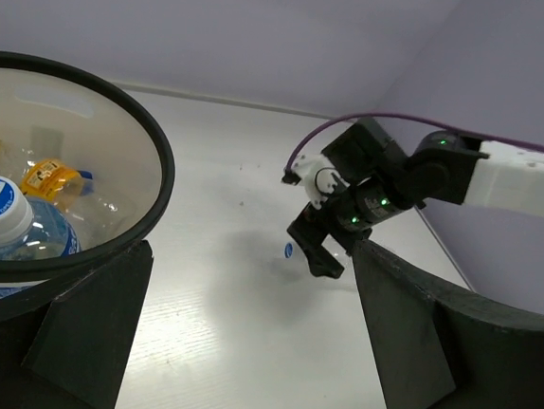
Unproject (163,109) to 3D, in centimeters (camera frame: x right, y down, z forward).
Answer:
(-20.7, -18.0, 70.2)

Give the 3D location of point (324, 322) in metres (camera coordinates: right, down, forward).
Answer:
(0.080, 0.180, 0.568)

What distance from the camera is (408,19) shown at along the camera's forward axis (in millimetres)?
869

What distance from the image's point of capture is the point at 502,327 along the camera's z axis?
0.197 feet

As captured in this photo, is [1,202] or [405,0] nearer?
[1,202]

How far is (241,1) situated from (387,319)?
718 millimetres

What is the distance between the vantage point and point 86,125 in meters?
0.33

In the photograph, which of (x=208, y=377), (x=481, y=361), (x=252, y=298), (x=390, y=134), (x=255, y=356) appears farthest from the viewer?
(x=390, y=134)

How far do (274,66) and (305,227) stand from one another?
0.48 m

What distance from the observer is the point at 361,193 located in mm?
447

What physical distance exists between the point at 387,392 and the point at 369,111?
1067mm

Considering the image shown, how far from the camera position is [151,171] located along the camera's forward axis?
0.30 meters

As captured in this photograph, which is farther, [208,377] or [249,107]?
[249,107]

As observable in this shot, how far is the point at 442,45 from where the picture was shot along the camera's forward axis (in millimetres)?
917

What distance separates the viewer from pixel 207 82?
2.651ft

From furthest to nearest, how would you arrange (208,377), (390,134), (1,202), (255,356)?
(390,134), (255,356), (208,377), (1,202)

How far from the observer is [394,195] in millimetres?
424

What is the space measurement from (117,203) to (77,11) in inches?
17.88

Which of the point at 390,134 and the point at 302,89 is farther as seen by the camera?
the point at 390,134

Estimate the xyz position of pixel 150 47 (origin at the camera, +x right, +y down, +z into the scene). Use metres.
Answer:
(-0.231, -0.297, 0.697)

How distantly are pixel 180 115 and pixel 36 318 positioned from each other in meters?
0.68

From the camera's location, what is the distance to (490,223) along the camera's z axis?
0.83m

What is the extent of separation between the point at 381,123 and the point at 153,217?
94.8cm
